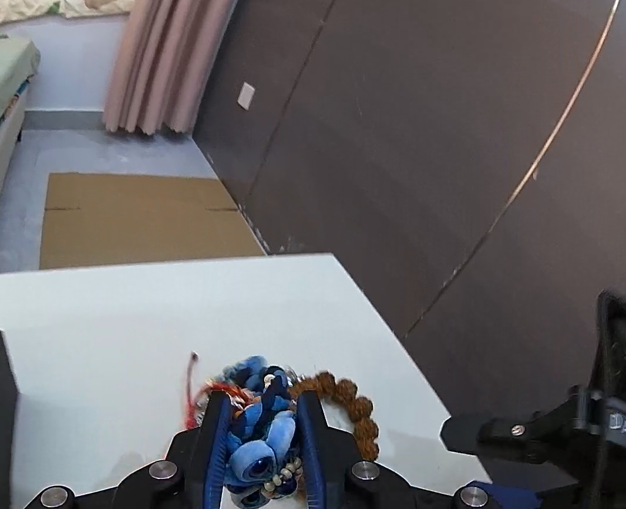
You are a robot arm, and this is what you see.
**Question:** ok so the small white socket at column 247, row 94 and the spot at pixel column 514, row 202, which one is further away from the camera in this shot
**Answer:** the small white socket at column 247, row 94

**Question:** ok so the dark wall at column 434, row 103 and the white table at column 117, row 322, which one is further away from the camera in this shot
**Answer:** the dark wall

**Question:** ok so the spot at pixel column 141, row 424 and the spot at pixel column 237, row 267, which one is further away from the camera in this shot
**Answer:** the spot at pixel column 237, row 267

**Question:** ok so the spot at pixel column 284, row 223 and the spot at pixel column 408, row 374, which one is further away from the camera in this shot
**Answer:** the spot at pixel column 284, row 223

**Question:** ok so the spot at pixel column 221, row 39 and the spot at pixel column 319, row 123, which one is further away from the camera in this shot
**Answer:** the spot at pixel column 221, row 39

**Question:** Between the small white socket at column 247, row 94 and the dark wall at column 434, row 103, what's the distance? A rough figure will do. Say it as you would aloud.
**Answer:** eight hundred nine millimetres

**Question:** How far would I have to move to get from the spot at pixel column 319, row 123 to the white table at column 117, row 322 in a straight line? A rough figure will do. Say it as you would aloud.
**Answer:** eight hundred sixty-three millimetres

